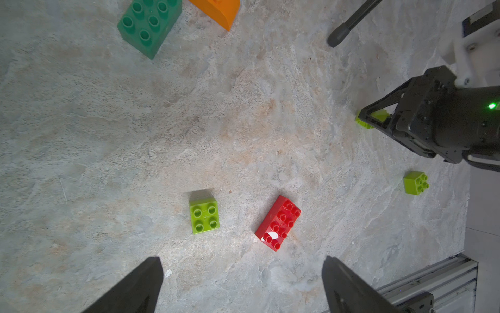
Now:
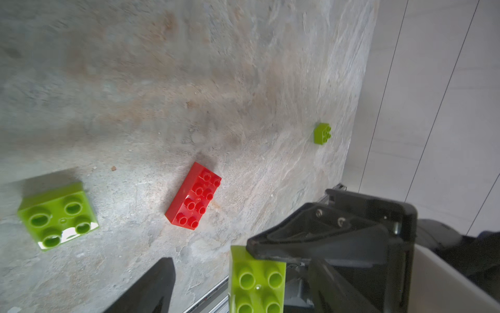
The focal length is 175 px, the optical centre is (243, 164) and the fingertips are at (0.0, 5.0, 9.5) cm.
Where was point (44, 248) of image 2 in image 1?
[193, 232]
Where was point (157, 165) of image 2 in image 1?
[254, 193]
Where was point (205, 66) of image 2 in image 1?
[291, 126]
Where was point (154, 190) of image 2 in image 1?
[250, 212]
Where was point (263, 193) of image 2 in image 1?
[342, 237]
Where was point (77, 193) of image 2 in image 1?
[214, 202]
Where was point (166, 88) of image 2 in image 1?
[265, 142]
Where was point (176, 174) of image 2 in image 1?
[265, 203]
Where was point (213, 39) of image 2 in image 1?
[298, 109]
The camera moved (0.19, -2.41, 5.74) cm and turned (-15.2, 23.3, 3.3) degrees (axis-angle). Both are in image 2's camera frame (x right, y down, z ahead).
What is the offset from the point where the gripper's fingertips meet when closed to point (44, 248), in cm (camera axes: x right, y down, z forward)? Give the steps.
Match in image 1: (193, 232)
Lens distortion: small
With the camera's turn undone = (193, 232) rotated by (15.2, -23.3, -3.3) degrees = (112, 196)
Parallax in x = 112 - 44 = 68 px
Pixels from centre = 112 - 243 = -131 px
Depth = (focal length × move right - pixels from centre × move ahead) / parallax = (175 × 0.19 - (-131) × 5.74) / 68 = (33.25 - (-751.94)) / 68 = 785.19 / 68 = 11.5 cm
Right of the camera ≈ -13.2 cm
Down from the camera ≈ 5.2 cm
From the fingertips = (right, down, depth) - fingertips = (-13.2, 5.2, 11.5) - (0.0, 5.0, 9.5) = (-13.2, 0.2, 2.0) cm
Would the fingertips close on that exact spot? no
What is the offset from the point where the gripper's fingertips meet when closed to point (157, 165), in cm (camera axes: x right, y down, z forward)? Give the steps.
Match in image 1: (254, 193)
Lens distortion: small
With the camera's turn undone = (254, 193) rotated by (15.2, -23.3, -3.3) degrees = (181, 147)
Parallax in x = 181 - 157 = 24 px
Pixels from centre = 181 - 243 = -62 px
Depth = (focal length × move right - pixels from centre × move ahead) / parallax = (175 × 0.19 - (-62) × 5.74) / 24 = (33.25 - (-355.88)) / 24 = 389.13 / 24 = 16.2 cm
Right of the camera = (x - centre x) × depth / focal length = (157 - 243) × 16.2 / 175 = -8.0 cm
Down from the camera = (y - centre y) × depth / focal length = (165 - 164) × 16.2 / 175 = 0.1 cm
From the fingertips = (right, down, depth) - fingertips = (-8.0, 0.1, 16.2) - (0.0, 5.0, 9.5) = (-8.0, -4.9, 6.7) cm
Would the fingertips close on that exact spot? no
